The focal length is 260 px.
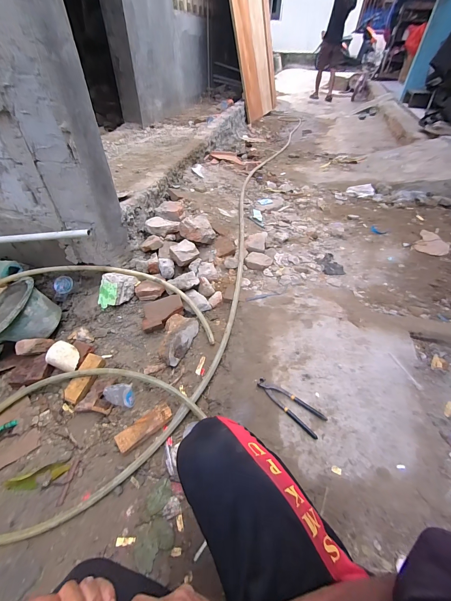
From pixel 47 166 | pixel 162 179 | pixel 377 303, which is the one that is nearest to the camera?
pixel 47 166

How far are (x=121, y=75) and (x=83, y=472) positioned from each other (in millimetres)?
2416

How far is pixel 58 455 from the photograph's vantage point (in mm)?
757

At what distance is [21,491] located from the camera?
70.4 centimetres

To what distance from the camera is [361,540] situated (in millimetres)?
615

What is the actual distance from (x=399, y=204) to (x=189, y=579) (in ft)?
6.598

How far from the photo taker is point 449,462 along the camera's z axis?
70.6 centimetres

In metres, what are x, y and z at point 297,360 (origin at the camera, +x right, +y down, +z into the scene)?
(0.242, 0.204, 0.883)

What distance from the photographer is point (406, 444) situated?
71.0 centimetres

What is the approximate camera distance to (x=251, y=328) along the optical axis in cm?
97.7

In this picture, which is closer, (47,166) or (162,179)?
(47,166)

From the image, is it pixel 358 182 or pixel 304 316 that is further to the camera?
pixel 358 182

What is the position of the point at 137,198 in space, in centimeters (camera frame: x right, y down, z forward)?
(-39.0, -45.3, 115.8)

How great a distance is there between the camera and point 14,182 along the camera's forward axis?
915 millimetres

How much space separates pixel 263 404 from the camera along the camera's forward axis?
80.2cm

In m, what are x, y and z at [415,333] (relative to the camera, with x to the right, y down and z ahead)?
(0.685, 0.120, 0.942)

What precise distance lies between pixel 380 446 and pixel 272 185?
1.586 m

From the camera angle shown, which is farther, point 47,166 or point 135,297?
point 135,297

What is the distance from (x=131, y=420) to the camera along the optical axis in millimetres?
825

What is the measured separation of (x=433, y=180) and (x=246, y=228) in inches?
54.83

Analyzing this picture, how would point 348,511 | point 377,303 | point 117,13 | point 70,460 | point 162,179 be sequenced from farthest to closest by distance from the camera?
point 117,13
point 162,179
point 377,303
point 70,460
point 348,511

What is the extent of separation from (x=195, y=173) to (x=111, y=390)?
1.319 m

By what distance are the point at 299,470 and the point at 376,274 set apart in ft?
2.876
